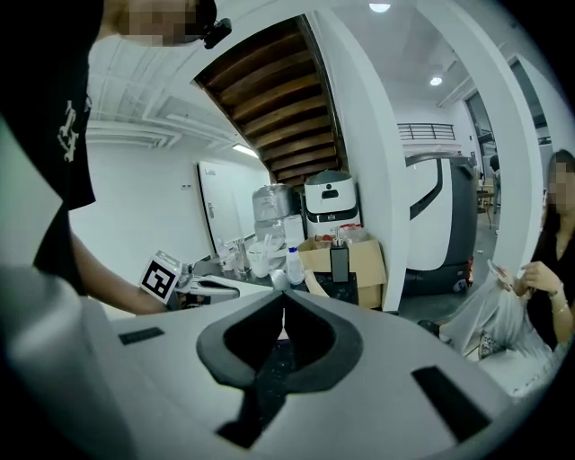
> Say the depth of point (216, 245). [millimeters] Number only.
2681
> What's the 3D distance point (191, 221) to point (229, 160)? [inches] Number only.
76.0
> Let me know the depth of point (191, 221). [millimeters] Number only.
2248
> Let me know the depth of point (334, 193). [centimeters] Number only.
126.8
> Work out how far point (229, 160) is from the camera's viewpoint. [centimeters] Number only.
321.4
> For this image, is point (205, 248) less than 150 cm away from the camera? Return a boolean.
False
